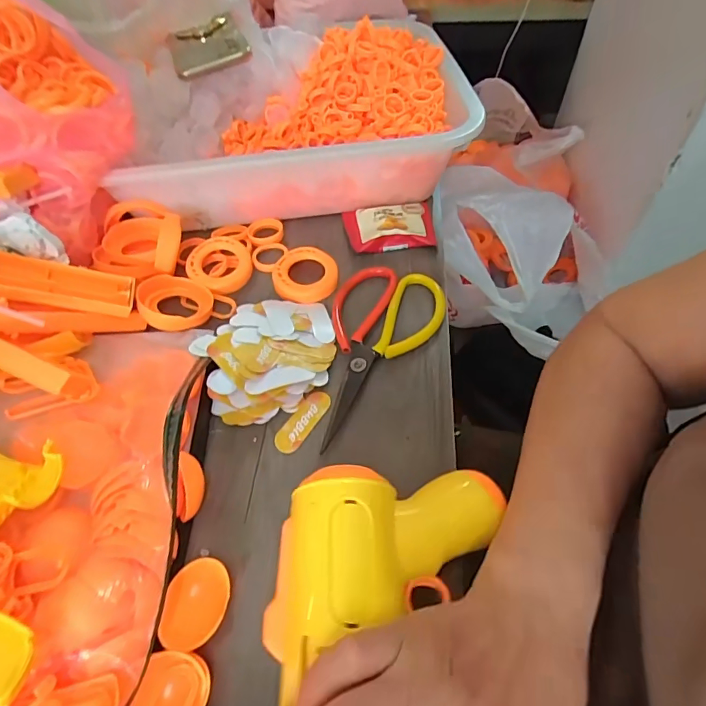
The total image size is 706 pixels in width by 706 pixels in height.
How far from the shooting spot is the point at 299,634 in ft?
0.655

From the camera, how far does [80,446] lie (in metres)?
0.294

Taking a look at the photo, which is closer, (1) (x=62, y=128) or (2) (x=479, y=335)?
(1) (x=62, y=128)

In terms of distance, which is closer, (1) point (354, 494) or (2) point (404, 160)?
(1) point (354, 494)

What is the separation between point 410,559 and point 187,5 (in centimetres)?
62.5

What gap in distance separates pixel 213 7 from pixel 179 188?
279 millimetres

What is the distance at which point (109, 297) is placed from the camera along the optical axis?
1.110 feet

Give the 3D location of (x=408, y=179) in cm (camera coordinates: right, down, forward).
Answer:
(5.4, -16.5, 41.4)

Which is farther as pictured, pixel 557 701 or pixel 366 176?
pixel 366 176

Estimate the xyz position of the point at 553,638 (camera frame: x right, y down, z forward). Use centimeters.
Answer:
(8.5, 12.0, 18.9)

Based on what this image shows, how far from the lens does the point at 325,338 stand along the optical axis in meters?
0.354

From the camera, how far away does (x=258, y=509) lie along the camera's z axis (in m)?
0.288

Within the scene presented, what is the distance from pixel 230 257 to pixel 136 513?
242mm

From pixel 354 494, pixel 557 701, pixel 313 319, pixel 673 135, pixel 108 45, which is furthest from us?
pixel 673 135

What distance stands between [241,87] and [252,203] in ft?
0.551

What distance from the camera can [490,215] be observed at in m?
0.548

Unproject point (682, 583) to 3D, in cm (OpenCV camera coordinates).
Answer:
(12.7, 8.9, 17.1)

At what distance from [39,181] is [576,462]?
1.403 ft

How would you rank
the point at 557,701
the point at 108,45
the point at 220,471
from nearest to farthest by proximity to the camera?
the point at 557,701, the point at 220,471, the point at 108,45

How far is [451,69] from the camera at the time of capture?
0.442 metres

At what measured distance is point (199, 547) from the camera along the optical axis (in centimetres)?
27.7

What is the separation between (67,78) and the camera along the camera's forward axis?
0.394 meters

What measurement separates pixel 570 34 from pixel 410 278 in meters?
0.812
